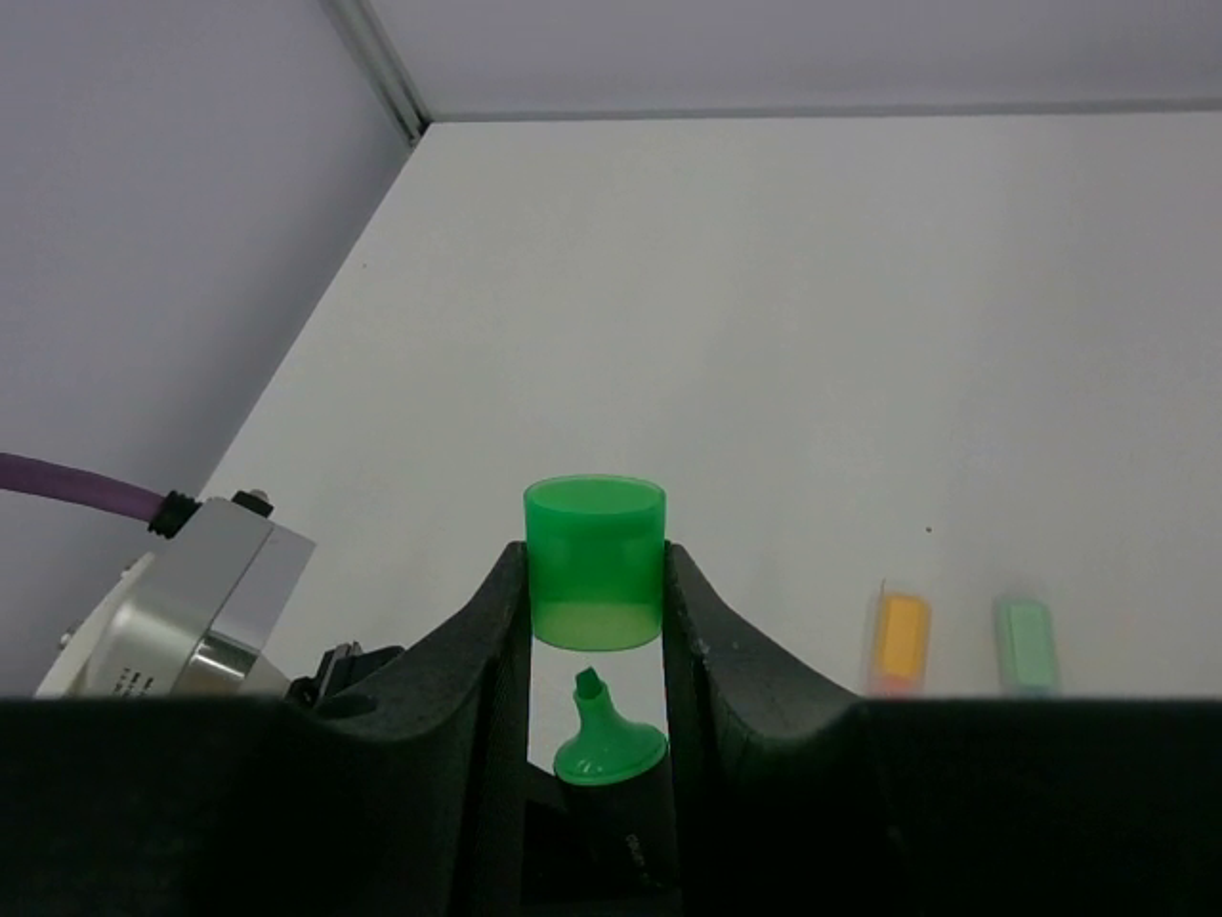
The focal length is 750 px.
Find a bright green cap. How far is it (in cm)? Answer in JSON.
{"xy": [596, 530], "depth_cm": 13.2}
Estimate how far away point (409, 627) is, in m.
0.49
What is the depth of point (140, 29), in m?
0.56
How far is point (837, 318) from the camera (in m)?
0.52
